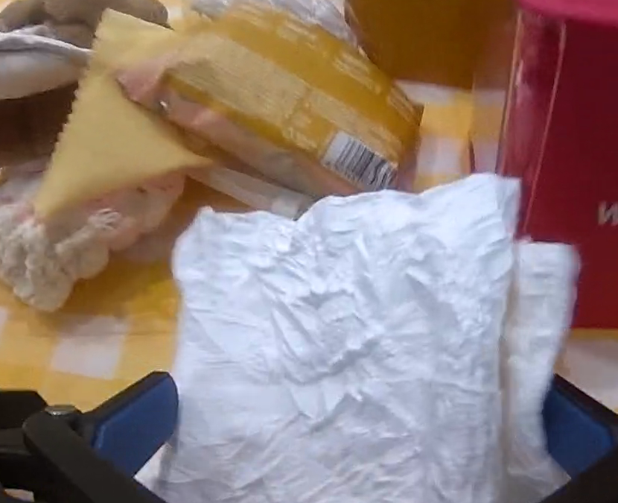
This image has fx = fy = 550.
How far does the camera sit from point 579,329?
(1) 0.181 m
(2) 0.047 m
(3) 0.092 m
(1) 0.181 m
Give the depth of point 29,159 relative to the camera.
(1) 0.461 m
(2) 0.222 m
(2) 0.222 m
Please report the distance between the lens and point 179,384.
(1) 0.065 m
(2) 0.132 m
(2) 0.132 m
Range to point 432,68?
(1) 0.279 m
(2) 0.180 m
(1) 0.279 m
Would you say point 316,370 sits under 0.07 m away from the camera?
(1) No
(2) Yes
(1) No
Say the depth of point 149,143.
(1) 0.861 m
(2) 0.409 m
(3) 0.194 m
(3) 0.194 m
